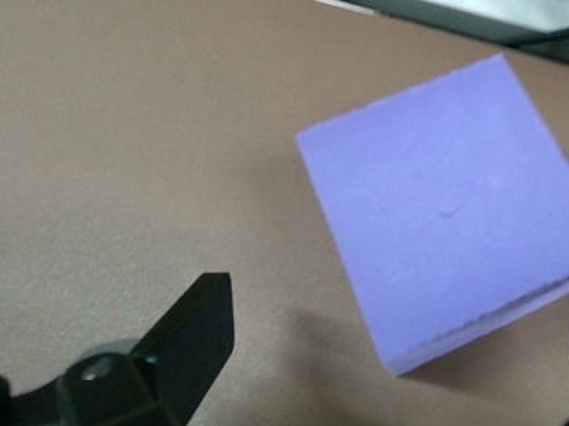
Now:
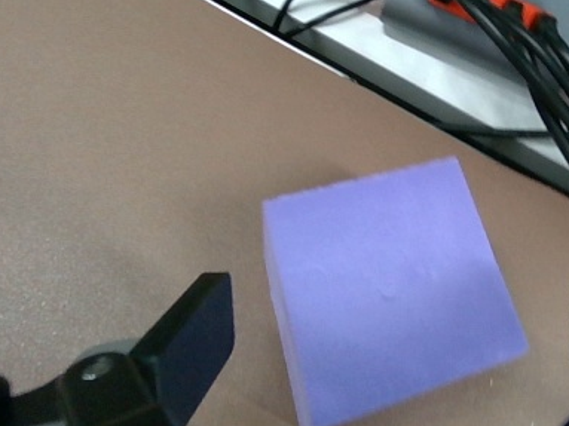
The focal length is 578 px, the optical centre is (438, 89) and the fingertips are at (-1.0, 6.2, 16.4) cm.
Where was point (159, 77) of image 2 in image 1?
[189, 56]
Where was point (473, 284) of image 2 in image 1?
[542, 186]
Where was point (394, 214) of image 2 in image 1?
[440, 125]
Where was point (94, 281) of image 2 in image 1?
[167, 263]
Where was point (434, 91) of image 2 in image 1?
[474, 9]
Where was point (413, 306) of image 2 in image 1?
[475, 219]
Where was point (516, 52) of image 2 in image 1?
out of view
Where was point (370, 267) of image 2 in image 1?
[421, 185]
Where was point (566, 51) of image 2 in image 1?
out of view
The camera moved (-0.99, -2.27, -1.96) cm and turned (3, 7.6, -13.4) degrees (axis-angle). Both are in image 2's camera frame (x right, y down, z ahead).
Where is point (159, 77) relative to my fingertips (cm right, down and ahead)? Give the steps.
Same point in image 1: (189, 56)
Lens distortion: small
Corrected for the turn = (189, 56) rotated by (-3, -7.6, 13.4) degrees = (106, 15)
Parallax in y = 15 − 77 = -62 px
Pixels from centre = 15 − 89 = -74 px
Depth = (focal length × move down − pixels from centre × move ahead) ÷ parallax = (578 × (-2.27) − (-74) × (-1.96)) ÷ (-62) = (-1312.06 − 145.04) ÷ (-62) = -1457.1 ÷ (-62) = 23.5 cm
Right of the camera = (x − centre x) × depth ÷ focal length = (159 − 438) × 23.5 ÷ 578 = -11.3 cm
Down from the camera = (y − centre y) × depth ÷ focal length = (77 − 89) × 23.5 ÷ 578 = -0.5 cm
From the fingertips = (right, down, depth) − fingertips = (-11.3, -0.5, 23.5) − (-1.0, 6.2, 16.4) = (-10.3, -6.7, 7.1) cm
Between the fingers? no
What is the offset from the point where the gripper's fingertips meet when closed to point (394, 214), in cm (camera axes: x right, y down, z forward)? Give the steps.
Same point in image 1: (440, 125)
Lens distortion: small
Corrected for the turn = (440, 125) rotated by (-3, -7.6, 13.4) degrees = (351, 146)
Parallax in y = 146 − 214 = -68 px
Pixels from centre = 146 − 89 = 57 px
Depth = (focal length × move down − pixels from centre × move ahead) ÷ parallax = (578 × (-2.27) − 57 × (-1.96)) ÷ (-68) = (-1312.06 − (-111.72)) ÷ (-68) = -1200.34 ÷ (-68) = 17.7 cm
Right of the camera = (x − centre x) × depth ÷ focal length = (394 − 438) × 17.7 ÷ 578 = -1.3 cm
Down from the camera = (y − centre y) × depth ÷ focal length = (214 − 89) × 17.7 ÷ 578 = 3.8 cm
From the fingertips = (right, down, depth) − fingertips = (-1.3, 3.8, 17.7) − (-1.0, 6.2, 16.4) = (-0.3, -2.4, 1.3) cm
Between the fingers? no
